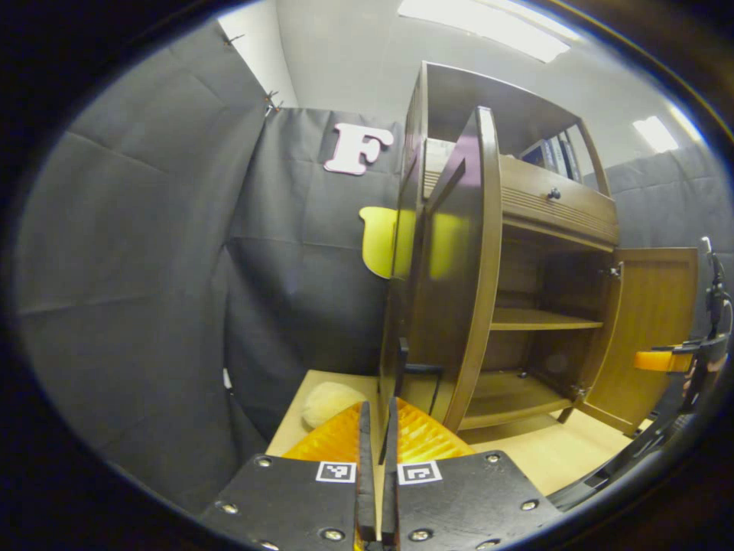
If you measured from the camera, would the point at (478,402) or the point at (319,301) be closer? the point at (478,402)
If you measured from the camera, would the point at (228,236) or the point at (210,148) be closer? the point at (210,148)
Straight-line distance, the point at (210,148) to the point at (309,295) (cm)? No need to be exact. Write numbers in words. seventy-five centimetres
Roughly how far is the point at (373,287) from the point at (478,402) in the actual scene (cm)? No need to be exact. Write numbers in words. sixty centimetres
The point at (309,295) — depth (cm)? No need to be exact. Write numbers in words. ninety-one centimetres
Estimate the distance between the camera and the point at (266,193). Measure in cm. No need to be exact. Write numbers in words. eighty-nine centimetres
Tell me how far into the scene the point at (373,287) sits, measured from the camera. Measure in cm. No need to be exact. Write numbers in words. ninety-three centimetres
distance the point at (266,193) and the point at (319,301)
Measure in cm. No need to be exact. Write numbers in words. fifty-four centimetres
